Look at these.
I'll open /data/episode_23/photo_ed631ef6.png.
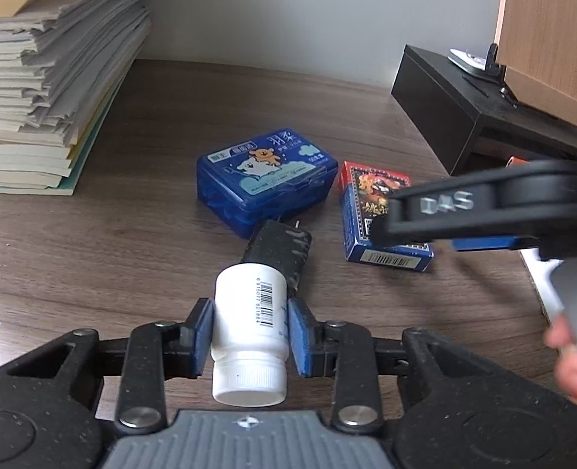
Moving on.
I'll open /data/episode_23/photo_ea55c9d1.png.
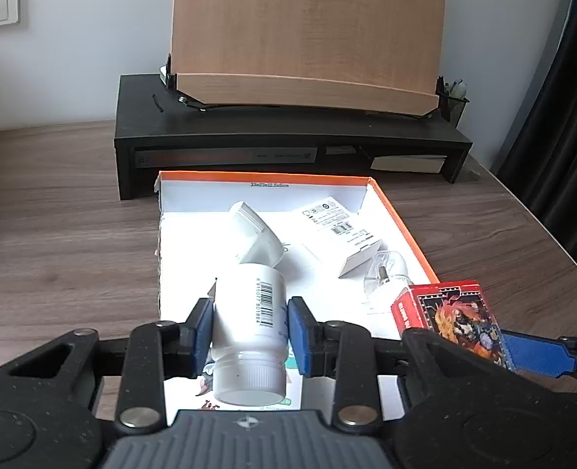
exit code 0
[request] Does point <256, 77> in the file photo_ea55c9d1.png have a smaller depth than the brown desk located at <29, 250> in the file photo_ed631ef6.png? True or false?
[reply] false
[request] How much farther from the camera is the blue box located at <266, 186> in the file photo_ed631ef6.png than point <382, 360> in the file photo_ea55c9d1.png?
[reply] 0.134m
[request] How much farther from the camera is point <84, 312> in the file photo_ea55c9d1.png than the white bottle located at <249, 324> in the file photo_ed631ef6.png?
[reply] 0.129m
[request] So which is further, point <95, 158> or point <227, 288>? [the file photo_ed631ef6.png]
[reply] point <95, 158>
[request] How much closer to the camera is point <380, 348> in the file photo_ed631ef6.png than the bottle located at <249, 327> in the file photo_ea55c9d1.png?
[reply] 0.038m
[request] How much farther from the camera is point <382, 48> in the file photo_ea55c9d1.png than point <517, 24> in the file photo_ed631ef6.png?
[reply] 0.130m
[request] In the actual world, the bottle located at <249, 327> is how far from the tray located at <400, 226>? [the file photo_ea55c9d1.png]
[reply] 0.254m
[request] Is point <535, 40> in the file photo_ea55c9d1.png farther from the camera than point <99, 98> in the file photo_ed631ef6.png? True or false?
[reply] true
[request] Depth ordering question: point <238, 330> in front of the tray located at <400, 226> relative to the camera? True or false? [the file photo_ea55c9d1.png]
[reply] true
